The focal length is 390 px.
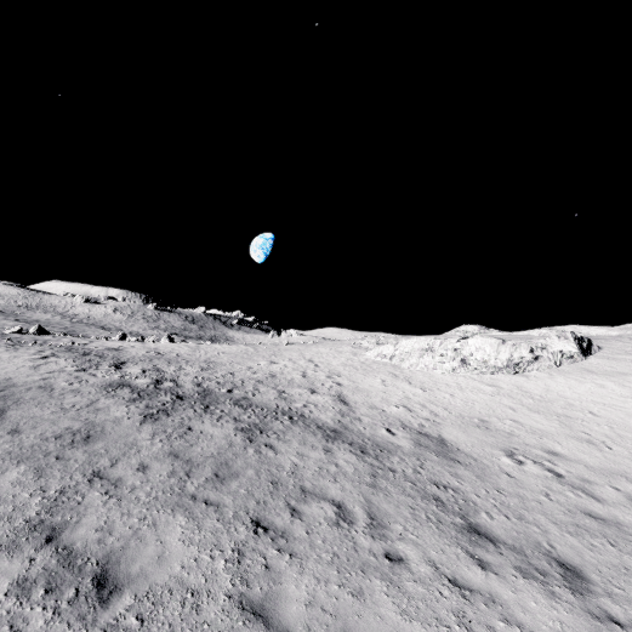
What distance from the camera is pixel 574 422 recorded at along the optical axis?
1811 centimetres

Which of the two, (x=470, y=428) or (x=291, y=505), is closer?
(x=291, y=505)

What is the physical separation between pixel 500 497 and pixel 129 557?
9714 mm

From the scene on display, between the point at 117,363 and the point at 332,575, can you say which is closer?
the point at 332,575

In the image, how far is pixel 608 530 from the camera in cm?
1054

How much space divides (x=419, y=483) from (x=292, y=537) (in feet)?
16.0

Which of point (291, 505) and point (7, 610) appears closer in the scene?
point (7, 610)

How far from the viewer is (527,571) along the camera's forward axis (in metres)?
8.60

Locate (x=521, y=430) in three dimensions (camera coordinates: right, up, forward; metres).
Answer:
(8.83, -4.89, 17.15)

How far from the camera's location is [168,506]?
877cm

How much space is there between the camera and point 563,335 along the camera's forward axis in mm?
27121

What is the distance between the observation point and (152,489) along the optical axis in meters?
9.33

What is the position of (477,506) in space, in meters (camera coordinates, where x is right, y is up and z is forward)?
(4.39, -5.16, 10.98)

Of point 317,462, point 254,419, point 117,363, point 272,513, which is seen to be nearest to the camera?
point 272,513

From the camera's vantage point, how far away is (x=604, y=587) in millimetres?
8418

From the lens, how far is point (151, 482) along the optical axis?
9.63 m

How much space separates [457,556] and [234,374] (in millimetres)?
18529

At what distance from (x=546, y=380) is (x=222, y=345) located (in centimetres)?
3261

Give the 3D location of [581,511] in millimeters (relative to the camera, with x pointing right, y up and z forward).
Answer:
(7461, -5463, 11364)

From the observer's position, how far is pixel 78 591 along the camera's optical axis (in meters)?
6.26

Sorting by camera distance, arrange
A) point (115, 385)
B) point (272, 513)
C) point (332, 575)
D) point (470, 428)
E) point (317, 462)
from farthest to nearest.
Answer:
point (115, 385)
point (470, 428)
point (317, 462)
point (272, 513)
point (332, 575)

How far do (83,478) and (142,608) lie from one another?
13.7 feet

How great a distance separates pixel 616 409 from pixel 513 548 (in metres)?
14.1
